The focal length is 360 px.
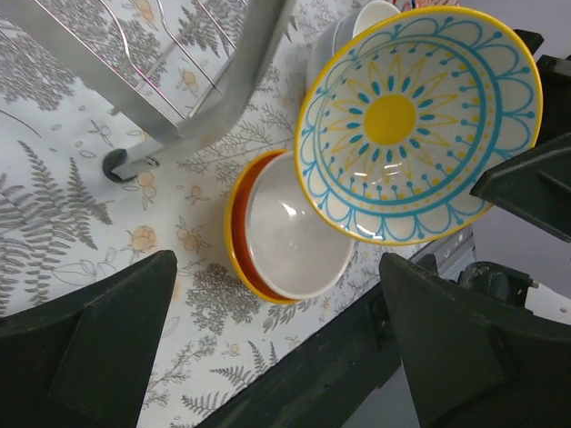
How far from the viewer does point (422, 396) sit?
10.6cm

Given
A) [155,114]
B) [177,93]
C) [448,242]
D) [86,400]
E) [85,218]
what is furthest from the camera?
[448,242]

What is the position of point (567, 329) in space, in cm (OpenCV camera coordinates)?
(5.8, 2.4, 7.3)

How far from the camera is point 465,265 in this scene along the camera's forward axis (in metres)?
0.695

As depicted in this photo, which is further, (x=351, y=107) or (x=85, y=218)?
(x=85, y=218)

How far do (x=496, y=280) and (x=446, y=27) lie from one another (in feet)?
1.169

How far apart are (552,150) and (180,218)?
0.787 ft

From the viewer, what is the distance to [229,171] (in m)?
0.315

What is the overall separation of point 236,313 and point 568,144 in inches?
10.13

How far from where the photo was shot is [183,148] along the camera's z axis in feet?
0.563

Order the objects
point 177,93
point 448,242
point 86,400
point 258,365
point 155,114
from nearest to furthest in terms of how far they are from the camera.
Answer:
point 86,400
point 155,114
point 177,93
point 258,365
point 448,242

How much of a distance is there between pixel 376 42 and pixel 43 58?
0.201m

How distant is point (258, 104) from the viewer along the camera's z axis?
1.125 feet

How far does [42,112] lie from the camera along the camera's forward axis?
21.6 cm

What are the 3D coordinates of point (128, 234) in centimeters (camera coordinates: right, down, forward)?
(-11.1, 1.5, 24.9)

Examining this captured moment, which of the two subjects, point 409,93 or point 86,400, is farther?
point 409,93

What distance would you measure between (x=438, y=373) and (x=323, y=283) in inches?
7.89

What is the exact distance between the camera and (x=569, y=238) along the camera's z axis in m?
0.201

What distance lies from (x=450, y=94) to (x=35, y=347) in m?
0.211

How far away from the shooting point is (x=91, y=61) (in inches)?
6.75

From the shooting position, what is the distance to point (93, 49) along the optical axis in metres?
0.240

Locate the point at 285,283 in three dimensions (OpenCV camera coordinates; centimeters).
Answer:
(0.0, 5.6, 28.3)

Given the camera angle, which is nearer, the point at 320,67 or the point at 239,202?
the point at 239,202
